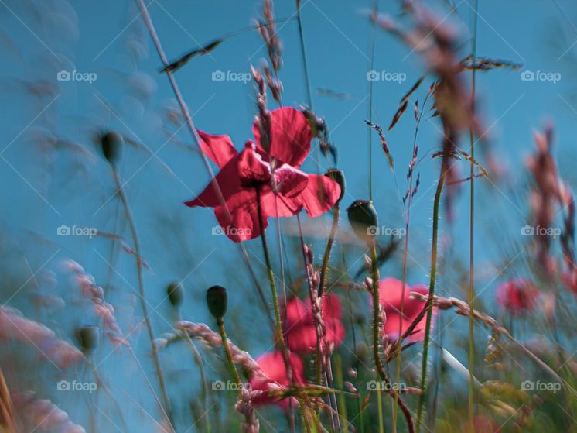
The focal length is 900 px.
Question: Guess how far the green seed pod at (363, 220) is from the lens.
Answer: 36.4 centimeters

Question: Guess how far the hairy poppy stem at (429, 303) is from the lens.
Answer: 32.2 centimeters

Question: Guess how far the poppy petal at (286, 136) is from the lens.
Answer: 40.6 centimeters

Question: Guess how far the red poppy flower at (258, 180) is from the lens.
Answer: 41.0 centimeters

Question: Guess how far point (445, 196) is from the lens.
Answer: 36.2 centimeters

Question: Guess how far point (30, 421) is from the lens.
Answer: 39.2 centimeters

